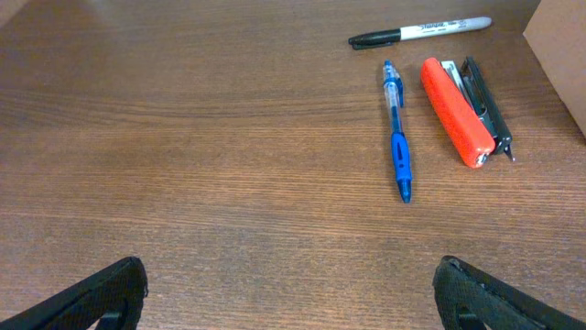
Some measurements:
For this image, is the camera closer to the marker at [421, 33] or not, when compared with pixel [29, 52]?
yes
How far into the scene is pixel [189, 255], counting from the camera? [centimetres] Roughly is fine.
21 centimetres
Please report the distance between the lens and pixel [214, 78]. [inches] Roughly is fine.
12 inches
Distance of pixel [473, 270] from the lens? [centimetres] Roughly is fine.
8 centimetres
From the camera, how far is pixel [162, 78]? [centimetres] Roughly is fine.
33 centimetres
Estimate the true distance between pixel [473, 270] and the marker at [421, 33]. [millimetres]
276 millimetres
